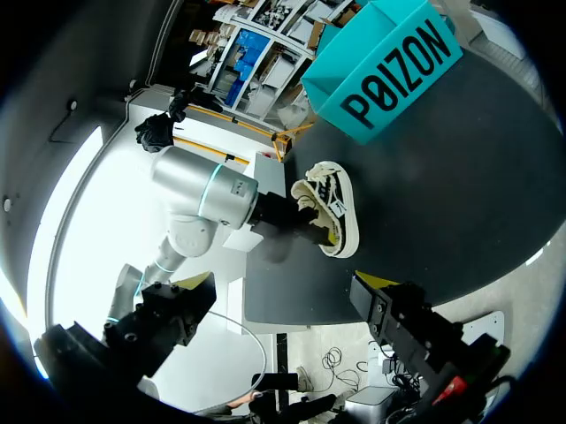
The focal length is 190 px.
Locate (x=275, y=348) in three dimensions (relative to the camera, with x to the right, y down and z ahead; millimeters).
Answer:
(-94, 1388, 1487)

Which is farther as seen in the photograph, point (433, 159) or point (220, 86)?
point (220, 86)

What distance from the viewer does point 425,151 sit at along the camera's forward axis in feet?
0.852

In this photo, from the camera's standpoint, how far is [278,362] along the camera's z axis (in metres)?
1.416

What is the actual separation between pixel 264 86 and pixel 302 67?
0.578 meters

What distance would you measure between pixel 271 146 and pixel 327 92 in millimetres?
2034

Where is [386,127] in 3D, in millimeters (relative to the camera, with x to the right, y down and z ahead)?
(236, -192, 354)

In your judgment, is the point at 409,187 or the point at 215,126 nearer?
the point at 409,187

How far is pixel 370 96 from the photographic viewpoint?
0.973 feet

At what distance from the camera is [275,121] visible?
2571 millimetres

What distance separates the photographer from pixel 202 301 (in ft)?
0.293

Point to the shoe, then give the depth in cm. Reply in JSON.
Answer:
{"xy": [335, 211], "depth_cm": 37.3}

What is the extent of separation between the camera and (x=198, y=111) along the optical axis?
78.72 inches

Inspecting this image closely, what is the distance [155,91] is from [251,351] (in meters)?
3.574

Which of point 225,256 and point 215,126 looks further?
point 215,126

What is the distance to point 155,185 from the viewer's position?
0.248 meters

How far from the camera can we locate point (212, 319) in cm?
138.5

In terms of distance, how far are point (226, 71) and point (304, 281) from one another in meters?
3.314
